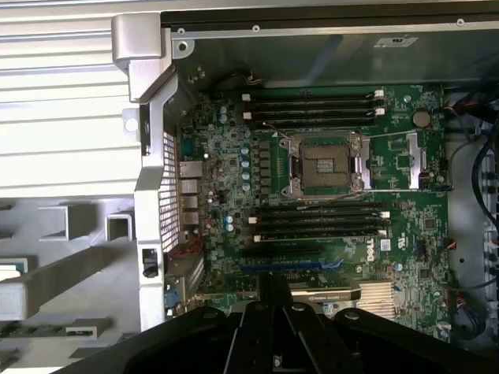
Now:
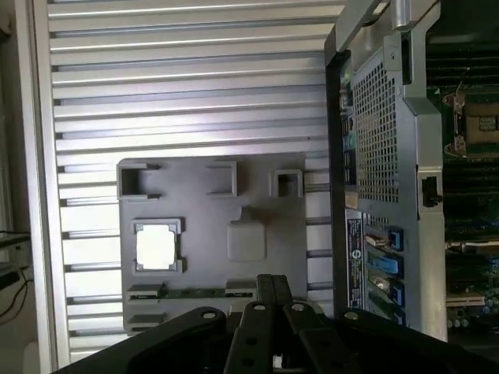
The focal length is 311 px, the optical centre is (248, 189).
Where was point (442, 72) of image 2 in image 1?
[280, 116]
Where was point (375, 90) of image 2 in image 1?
hidden
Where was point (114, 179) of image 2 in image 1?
out of view
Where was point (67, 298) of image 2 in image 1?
out of view
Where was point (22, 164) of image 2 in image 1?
out of view
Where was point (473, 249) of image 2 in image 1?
hidden
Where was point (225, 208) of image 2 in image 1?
[71, 247]
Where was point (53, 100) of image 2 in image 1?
out of view
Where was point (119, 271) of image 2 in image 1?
out of view
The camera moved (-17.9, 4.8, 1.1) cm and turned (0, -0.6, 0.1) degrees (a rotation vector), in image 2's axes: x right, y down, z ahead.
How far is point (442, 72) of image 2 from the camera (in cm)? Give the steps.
In image 1: (280, 116)
Lens distortion: small
With the camera's turn undone = (280, 116) rotated by (0, 0.6, -0.1) degrees = (283, 116)
Parallax in x = 283 − 442 = -159 px
Pixels from centre = 283 − 248 = 35 px
Depth = (focal length × move right − pixels from centre × move ahead) ÷ parallax = (311 × (-17.9) − 35 × 1.1) ÷ (-159) = (-5566.9 − 38.5) ÷ (-159) = -5605.4 ÷ (-159) = 35.3 cm
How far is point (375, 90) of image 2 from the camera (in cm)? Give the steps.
In image 1: hidden, so can't triangulate
Depth by eye ≈ 25.0 cm
